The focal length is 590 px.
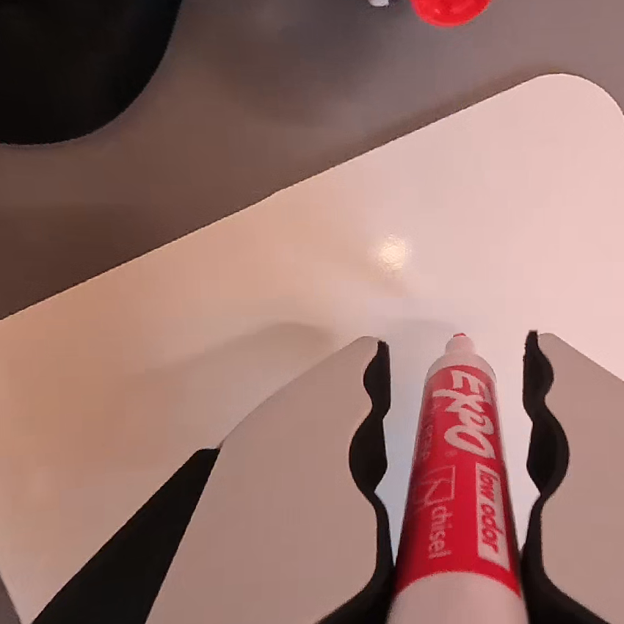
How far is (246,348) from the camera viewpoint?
0.193m

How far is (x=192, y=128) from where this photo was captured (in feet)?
0.682

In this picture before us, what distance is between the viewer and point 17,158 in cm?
22.1

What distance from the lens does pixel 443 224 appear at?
0.600 feet

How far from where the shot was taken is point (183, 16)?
21.4 centimetres

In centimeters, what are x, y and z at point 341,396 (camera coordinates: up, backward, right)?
(-1.6, -10.7, 0.7)

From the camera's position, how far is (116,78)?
0.676 feet

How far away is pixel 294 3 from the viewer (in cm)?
20.5

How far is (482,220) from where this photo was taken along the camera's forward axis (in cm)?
18.0

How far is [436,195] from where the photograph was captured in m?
0.185
